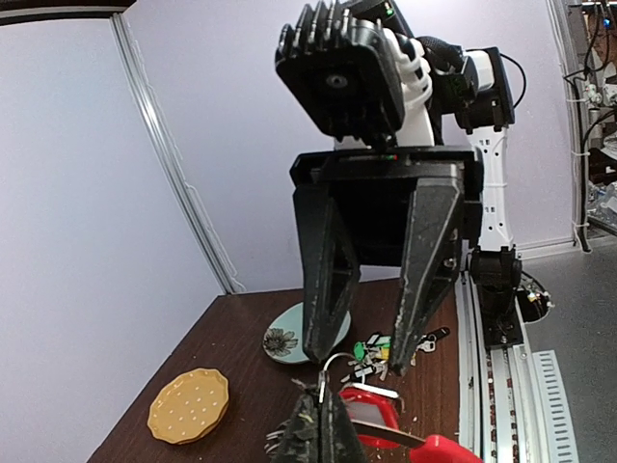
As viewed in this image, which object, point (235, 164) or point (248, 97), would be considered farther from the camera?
point (235, 164)

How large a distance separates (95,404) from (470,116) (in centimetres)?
91.8

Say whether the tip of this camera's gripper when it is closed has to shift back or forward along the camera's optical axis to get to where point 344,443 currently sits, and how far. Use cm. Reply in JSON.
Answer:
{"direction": "back", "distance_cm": 2.9}

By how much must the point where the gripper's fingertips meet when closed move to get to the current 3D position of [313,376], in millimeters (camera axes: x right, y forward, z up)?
(-9, 475, -200)

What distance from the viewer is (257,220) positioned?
2.894 ft

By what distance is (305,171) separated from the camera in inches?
6.52

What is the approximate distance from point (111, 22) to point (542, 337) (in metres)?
1.30

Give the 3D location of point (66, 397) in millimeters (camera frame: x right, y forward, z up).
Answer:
(-528, 484, -329)

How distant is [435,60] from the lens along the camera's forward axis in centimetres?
20.8

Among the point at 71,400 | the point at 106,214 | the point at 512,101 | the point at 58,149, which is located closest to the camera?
the point at 512,101

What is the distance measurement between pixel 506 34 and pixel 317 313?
0.67 m

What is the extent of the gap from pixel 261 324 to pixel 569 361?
0.67m

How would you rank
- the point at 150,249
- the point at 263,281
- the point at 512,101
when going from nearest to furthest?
the point at 512,101 → the point at 150,249 → the point at 263,281

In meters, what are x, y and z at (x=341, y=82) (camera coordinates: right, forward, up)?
(0.008, 0.096, 0.051)

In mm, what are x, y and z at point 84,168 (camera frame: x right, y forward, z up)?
(-558, 625, 173)

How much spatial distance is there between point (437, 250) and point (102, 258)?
0.77 m

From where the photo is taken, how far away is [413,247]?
12.4cm

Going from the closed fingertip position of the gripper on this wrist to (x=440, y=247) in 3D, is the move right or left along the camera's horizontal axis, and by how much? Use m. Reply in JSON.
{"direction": "right", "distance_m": 0.047}

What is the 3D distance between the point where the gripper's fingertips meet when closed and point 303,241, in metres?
0.07

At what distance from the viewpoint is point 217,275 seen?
3.288 feet

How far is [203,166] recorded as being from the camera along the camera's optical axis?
849 mm

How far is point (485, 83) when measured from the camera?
0.37m

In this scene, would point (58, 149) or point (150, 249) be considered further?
point (150, 249)

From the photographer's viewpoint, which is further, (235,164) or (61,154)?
(235,164)

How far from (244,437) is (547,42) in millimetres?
939

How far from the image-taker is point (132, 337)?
0.68 m

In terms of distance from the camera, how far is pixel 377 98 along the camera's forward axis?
0.10m
